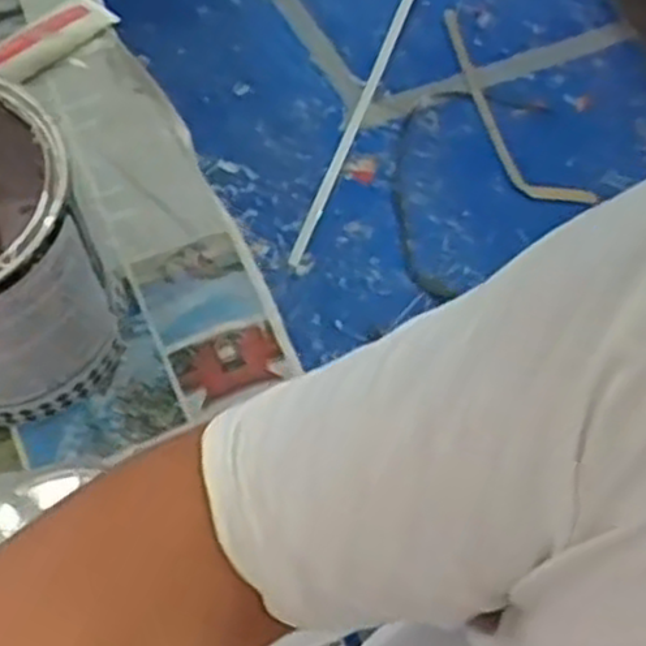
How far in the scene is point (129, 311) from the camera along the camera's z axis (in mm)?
737

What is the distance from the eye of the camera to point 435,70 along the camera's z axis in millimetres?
1981

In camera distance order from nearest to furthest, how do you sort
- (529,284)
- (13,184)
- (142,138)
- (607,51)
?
1. (529,284)
2. (13,184)
3. (142,138)
4. (607,51)

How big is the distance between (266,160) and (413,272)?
1.350 feet

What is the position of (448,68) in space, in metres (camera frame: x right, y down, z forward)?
(0.264, -0.536, 1.995)

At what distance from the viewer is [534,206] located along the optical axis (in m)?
1.825

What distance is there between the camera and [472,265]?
1778 millimetres

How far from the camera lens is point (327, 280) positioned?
1.731m

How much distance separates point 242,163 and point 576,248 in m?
1.686

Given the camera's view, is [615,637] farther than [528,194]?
No

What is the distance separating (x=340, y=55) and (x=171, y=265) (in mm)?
1358

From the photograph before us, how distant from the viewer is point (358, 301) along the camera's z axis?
1.705 metres

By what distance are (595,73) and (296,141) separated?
0.647 metres

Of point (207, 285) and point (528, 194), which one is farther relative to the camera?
point (528, 194)

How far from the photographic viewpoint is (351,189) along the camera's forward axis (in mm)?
1858

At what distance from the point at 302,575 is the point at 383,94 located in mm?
1718

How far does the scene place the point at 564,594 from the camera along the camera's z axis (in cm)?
24.1

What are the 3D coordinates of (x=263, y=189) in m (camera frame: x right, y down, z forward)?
(-0.118, -0.265, 1.870)

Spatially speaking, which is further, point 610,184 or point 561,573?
point 610,184

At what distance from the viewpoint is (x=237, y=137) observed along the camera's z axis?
77.57 inches

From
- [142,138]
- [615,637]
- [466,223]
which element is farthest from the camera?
[466,223]

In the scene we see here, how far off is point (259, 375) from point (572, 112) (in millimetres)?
1438

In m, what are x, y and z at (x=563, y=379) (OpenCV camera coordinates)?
(0.062, 0.015, 0.245)
